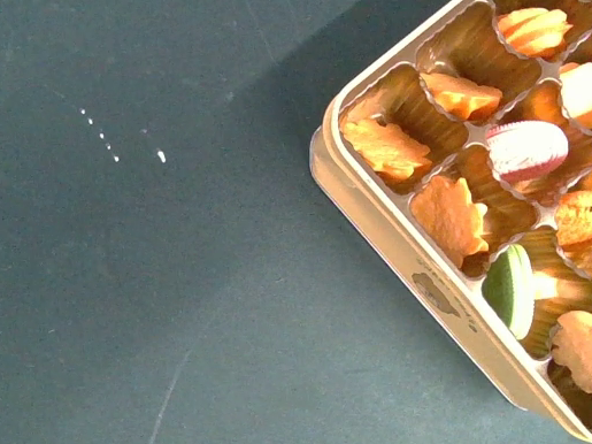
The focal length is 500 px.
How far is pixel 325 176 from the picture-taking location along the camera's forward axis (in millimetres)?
223

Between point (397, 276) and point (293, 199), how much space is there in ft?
0.206

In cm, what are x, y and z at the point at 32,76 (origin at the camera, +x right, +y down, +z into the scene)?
(-12.1, -6.7, 23.5)

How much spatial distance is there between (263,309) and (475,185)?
0.361 ft

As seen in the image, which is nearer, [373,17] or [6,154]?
[6,154]

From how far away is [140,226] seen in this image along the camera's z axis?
233 mm

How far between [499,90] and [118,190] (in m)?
0.180

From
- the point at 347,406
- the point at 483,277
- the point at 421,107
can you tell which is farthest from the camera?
the point at 347,406

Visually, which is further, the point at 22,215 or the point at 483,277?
the point at 22,215

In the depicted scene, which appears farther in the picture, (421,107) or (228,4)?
(228,4)

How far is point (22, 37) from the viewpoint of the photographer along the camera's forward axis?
236mm

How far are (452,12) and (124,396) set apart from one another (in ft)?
0.709

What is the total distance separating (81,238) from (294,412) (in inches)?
5.00

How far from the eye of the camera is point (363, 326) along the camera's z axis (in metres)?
0.239

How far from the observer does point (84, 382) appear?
0.224 m

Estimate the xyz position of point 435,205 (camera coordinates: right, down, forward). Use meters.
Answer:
(0.061, -0.007, 0.217)

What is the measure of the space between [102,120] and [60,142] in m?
0.021

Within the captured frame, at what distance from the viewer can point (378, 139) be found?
22.2 cm

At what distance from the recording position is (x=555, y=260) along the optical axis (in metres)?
0.206

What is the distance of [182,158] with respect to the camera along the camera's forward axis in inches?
9.37

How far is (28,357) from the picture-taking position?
8.76 inches

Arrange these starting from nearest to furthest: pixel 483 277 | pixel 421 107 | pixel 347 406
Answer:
pixel 483 277
pixel 421 107
pixel 347 406

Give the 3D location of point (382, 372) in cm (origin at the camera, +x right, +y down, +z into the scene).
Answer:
(4.2, 7.2, 23.8)
